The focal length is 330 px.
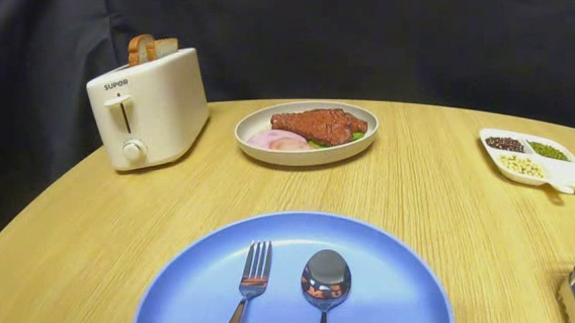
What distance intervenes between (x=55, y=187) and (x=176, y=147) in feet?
0.838

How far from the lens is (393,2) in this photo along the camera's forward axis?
23.02 inches

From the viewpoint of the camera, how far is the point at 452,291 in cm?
20.5

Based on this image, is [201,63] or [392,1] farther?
[201,63]

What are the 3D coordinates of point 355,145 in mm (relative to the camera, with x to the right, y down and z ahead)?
(80, -24, 389)

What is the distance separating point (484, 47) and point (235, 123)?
0.521 meters

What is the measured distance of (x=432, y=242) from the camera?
10.12 inches

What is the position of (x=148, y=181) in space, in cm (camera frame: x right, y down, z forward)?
(-18.9, 2.3, 42.4)

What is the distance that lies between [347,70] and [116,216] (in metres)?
0.557

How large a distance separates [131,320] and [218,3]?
0.764 metres

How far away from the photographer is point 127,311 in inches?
8.70

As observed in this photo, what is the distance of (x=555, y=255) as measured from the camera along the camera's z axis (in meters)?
0.215

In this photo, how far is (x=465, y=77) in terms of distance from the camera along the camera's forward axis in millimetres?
609

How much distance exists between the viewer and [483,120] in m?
0.528

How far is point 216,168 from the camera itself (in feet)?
1.406

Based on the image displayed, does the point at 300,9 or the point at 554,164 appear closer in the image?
the point at 554,164

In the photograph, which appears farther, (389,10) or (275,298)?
(389,10)
